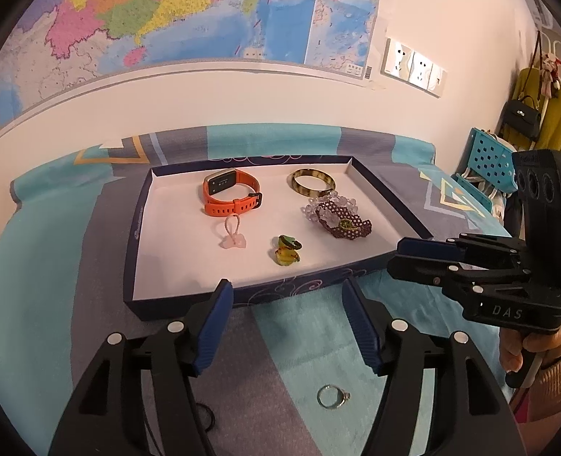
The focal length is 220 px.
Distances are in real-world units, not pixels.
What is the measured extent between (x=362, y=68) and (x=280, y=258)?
0.398m

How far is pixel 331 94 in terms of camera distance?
35.7 centimetres

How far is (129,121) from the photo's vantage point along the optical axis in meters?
0.263

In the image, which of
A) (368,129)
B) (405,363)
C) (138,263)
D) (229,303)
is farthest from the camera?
(368,129)

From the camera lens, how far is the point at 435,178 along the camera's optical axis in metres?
0.411

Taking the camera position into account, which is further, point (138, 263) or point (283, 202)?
point (283, 202)

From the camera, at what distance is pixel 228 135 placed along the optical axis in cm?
32.8

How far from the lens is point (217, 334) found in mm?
86

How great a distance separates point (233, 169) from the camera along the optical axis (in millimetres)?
260

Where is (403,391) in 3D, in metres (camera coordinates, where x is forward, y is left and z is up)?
(0.042, -0.033, -0.045)

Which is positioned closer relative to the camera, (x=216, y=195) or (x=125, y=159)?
(x=216, y=195)

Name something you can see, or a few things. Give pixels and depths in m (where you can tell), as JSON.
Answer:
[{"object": "navy tray", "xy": [248, 290], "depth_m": 0.146}, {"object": "pink ring", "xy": [232, 236]}, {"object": "tortoiseshell bangle", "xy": [313, 182]}, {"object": "silver ring", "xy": [331, 395]}, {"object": "orange watch", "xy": [230, 198]}, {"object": "blue basket", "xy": [484, 161]}]

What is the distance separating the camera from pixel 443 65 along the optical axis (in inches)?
13.80

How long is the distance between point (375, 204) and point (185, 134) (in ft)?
0.991

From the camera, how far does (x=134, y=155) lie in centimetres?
28.3

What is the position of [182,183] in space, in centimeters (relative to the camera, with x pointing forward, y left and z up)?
(26.1, 12.5, 5.5)

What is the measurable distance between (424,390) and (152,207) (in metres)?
0.324

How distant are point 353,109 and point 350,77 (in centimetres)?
7.0
